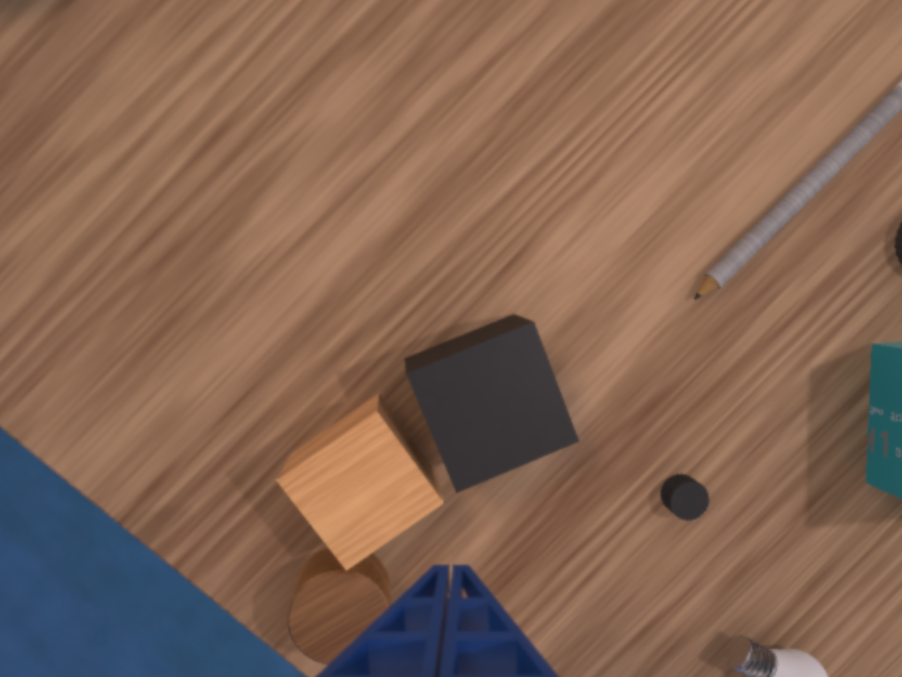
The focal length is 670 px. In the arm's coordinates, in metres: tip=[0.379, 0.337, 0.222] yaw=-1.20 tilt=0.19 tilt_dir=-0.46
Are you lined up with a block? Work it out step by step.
Block: pixel (361, 482)
Going straight down, the gripper lands at: (425, 435)
Offset right in the picture ≈ -0.028 m
Offset up in the picture ≈ -0.008 m
Picture right, in the arm's axes = (cos(yaw), sin(yaw)) = (cos(-1.20), sin(-1.20)) = (0.362, -0.932)
Picture up, in the arm's axes = (-sin(yaw), cos(yaw)) = (0.932, 0.362)
Move = offset right × picture right + offset up × picture up = -0.028 × (0.362, -0.932) + (-0.008) × (0.932, 0.362) = (-0.018, 0.023) m
New position = tip + move = (0.379, 0.337) + (-0.018, 0.023) = (0.361, 0.360) m
Distance to move = √((-0.018)² + 0.023²) = 0.029 m
Lined up (within 0.02 m)? 0.029 ≥ 0.02, so no
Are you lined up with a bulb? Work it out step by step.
Bulb: pixel (782, 676)
Going straight down, the gripper lands at: (425, 435)
Offset right in the picture ≈ 0.166 m
Offset up in the picture ≈ -0.117 m
Picture right, in the arm's axes = (cos(yaw), sin(yaw)) = (cos(-1.20), sin(-1.20)) = (0.362, -0.932)
Picture up, in the arm's axes = (-sin(yaw), cos(yaw)) = (0.932, 0.362)
Move = offset right × picture right + offset up × picture up = 0.166 × (0.362, -0.932) + (-0.117) × (0.932, 0.362) = (-0.049, -0.197) m
New position = tip + move = (0.379, 0.337) + (-0.049, -0.197) = (0.330, 0.140) m
Distance to move = √((-0.049)² + (-0.197)²) = 0.203 m
Lined up (within 0.02 m)? 0.203 ≥ 0.02, so no
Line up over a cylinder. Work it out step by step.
Cylinder: pixel (336, 604)
Going straight down, the gripper lands at: (425, 435)
Offset right in the picture ≈ -0.040 m
Offset up in the picture ≈ -0.065 m
Picture right, in the arm's axes = (cos(yaw), sin(yaw)) = (cos(-1.20), sin(-1.20)) = (0.362, -0.932)
Picture up, in the arm's axes = (-sin(yaw), cos(yaw)) = (0.932, 0.362)
Move = offset right × picture right + offset up × picture up = -0.040 × (0.362, -0.932) + (-0.065) × (0.932, 0.362) = (-0.075, 0.014) m
New position = tip + move = (0.379, 0.337) + (-0.075, 0.014) = (0.304, 0.351) m
Distance to move = √((-0.075)² + 0.014²) = 0.076 m
Lined up before moving (within 0.02 m)? 0.076 ≥ 0.02, so no
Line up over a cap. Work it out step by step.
Cap: pixel (684, 496)
Going straight down, the gripper lands at: (425, 435)
Offset right in the picture ≈ 0.120 m
Offset up in the picture ≈ -0.031 m
Picture right, in the arm's axes = (cos(yaw), sin(yaw)) = (cos(-1.20), sin(-1.20)) = (0.362, -0.932)
Picture up, in the arm's axes = (-sin(yaw), cos(yaw)) = (0.932, 0.362)
Move = offset right × picture right + offset up × picture up = 0.120 × (0.362, -0.932) + (-0.031) × (0.932, 0.362) = (0.015, -0.123) m
New position = tip + move = (0.379, 0.337) + (0.015, -0.123) = (0.394, 0.214) m
Distance to move = √(0.015² + (-0.123)²) = 0.124 m
Lined up before moving (within 0.02 m)? 0.124 ≥ 0.02, so no
